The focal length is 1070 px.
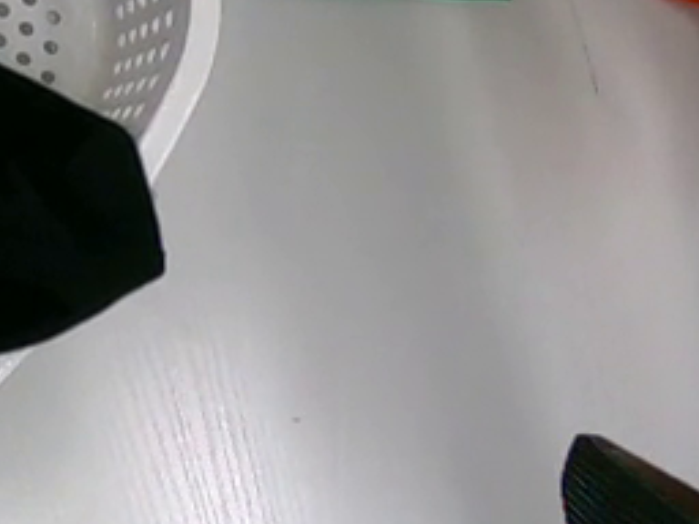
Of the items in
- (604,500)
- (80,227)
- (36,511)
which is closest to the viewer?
(604,500)

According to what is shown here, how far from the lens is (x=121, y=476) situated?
0.45 m

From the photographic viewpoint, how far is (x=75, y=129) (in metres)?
0.38

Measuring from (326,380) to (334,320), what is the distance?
2.9 centimetres

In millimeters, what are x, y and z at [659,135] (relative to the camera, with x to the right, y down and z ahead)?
(171, -70, 613)

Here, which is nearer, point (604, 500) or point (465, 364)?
point (604, 500)

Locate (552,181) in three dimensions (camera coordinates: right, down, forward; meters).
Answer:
(0.106, -0.042, 0.575)

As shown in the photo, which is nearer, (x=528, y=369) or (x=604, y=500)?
(x=604, y=500)

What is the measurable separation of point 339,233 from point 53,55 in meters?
0.16

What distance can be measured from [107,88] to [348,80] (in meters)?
0.14

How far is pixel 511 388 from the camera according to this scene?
21.56 inches

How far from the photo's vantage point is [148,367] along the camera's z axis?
1.510 feet

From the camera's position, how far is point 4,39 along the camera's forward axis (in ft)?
1.41

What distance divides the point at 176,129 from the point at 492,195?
22.5 centimetres

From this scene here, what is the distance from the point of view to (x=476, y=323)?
54.2 centimetres

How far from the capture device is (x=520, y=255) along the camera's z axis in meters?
0.56

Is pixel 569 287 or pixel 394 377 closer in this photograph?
pixel 394 377

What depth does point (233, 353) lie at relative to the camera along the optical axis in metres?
0.48

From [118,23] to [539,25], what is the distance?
0.25 metres

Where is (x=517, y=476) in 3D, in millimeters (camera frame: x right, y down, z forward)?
(84, 109, 543)

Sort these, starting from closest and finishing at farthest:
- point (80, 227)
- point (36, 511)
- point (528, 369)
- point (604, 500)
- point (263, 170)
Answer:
point (604, 500), point (80, 227), point (36, 511), point (263, 170), point (528, 369)

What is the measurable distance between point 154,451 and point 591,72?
0.32 metres

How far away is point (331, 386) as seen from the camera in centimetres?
50.1
